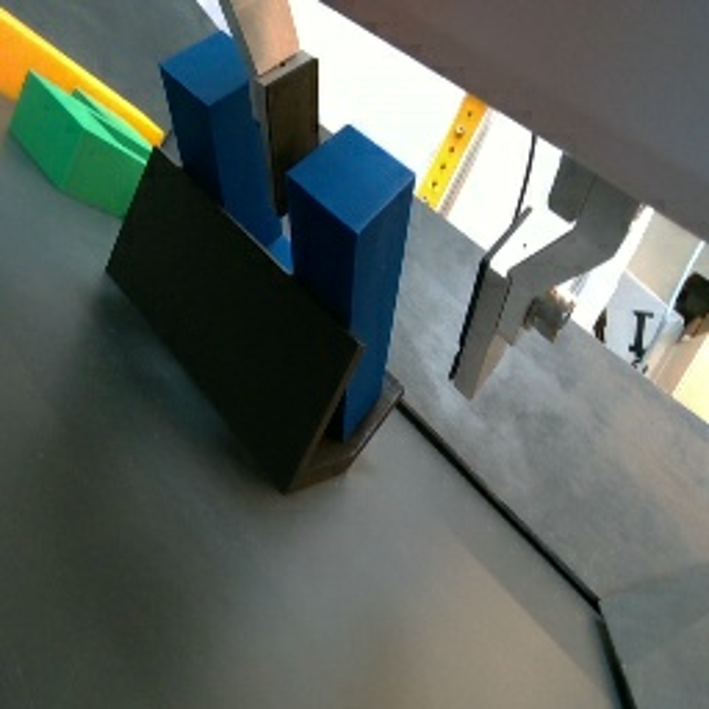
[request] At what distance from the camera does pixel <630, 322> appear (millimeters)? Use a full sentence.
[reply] Relative to the camera, pixel <630, 322> sits at a depth of 2427 mm.
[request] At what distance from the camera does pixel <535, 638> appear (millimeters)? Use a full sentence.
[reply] Relative to the camera, pixel <535, 638> sits at a depth of 203 mm.
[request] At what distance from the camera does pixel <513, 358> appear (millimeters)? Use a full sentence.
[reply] Relative to the camera, pixel <513, 358> sits at a depth of 414 mm.
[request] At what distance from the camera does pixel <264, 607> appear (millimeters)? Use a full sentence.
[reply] Relative to the camera, pixel <264, 607> sits at a depth of 108 mm.
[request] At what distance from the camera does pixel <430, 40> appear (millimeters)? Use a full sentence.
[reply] Relative to the camera, pixel <430, 40> sits at a depth of 72 mm.
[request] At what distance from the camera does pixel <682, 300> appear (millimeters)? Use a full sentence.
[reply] Relative to the camera, pixel <682, 300> sits at a depth of 4443 mm.
